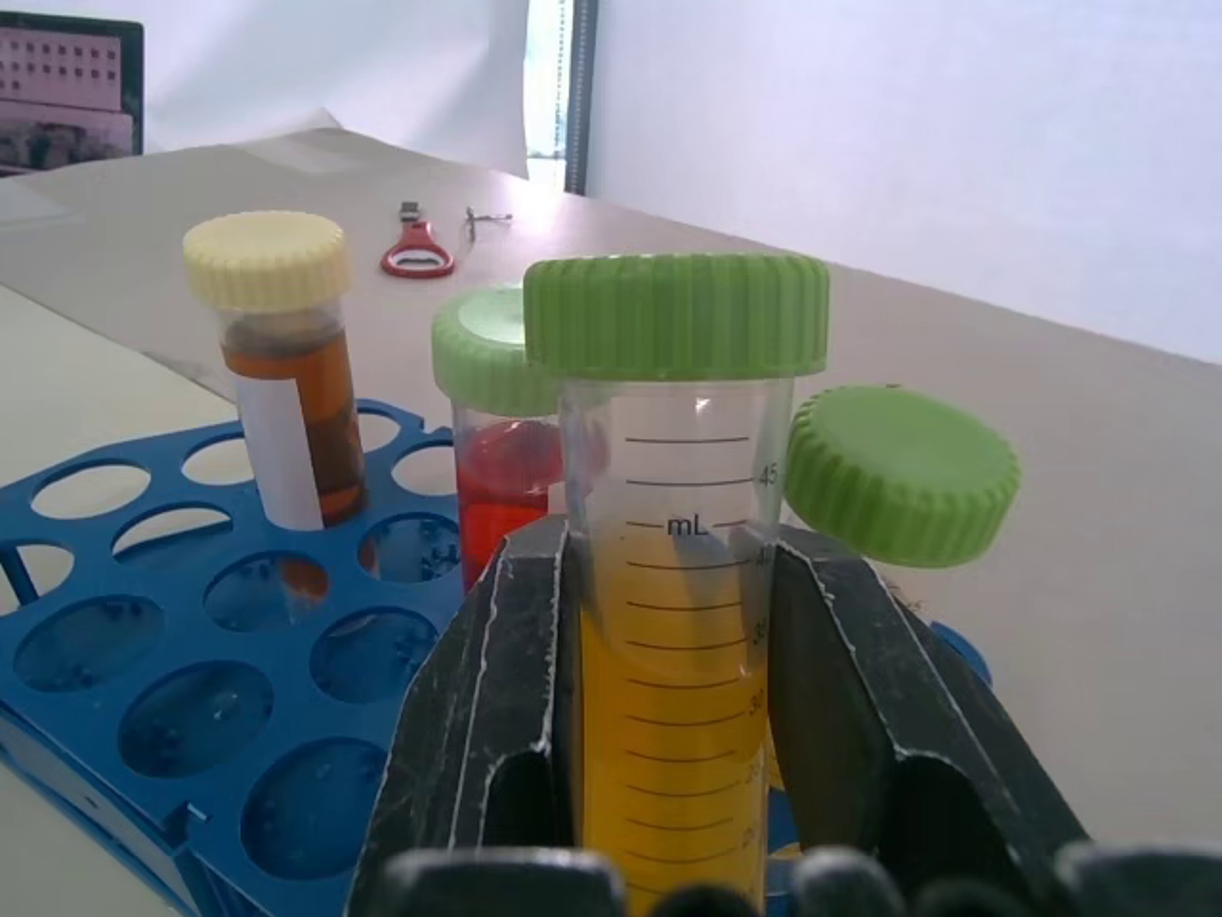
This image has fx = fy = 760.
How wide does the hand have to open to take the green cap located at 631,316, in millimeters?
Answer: 12 millimeters.
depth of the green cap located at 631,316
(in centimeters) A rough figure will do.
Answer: 7 centimeters.
